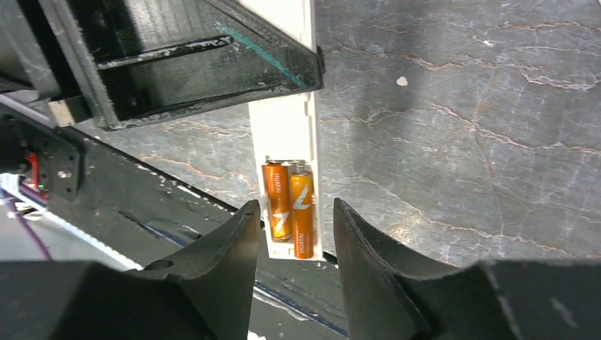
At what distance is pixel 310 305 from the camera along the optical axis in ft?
0.92

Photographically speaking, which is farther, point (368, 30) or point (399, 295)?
point (368, 30)

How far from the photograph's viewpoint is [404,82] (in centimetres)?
21.3

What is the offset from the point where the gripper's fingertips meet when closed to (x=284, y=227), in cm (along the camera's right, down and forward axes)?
(-0.6, 1.1, 0.6)

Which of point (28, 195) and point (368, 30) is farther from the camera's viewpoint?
point (28, 195)

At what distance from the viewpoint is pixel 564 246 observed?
0.669 ft

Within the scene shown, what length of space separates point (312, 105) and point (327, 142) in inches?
4.52

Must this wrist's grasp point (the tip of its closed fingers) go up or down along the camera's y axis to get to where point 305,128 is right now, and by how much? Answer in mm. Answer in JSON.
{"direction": "up", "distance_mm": 35}

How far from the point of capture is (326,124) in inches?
9.39

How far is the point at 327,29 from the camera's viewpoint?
0.22 m

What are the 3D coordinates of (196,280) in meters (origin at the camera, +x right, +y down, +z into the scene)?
(-0.020, 0.022, 0.061)

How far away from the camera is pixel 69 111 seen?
109 mm

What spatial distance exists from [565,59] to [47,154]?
0.47 m

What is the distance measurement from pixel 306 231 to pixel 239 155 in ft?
0.45

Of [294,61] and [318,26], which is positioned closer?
[294,61]

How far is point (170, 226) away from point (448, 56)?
290 millimetres

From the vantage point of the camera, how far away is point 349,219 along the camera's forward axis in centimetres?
11.2

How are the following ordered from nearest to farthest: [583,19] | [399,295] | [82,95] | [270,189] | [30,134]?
[399,295] → [82,95] → [270,189] → [583,19] → [30,134]

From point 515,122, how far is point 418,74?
0.228 feet

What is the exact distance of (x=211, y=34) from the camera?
0.11 meters

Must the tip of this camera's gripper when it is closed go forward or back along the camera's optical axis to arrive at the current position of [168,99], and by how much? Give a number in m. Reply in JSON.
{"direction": "back", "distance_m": 0.025}

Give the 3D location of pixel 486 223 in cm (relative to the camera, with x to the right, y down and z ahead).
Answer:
(13.4, 3.8, 21.7)

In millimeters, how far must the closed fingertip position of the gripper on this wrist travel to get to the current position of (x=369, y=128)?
108

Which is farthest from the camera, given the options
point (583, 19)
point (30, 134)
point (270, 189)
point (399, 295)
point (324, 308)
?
point (30, 134)

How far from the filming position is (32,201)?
0.38 m

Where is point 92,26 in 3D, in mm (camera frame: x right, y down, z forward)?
(-73, -51, 107)

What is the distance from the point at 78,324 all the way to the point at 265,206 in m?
0.12
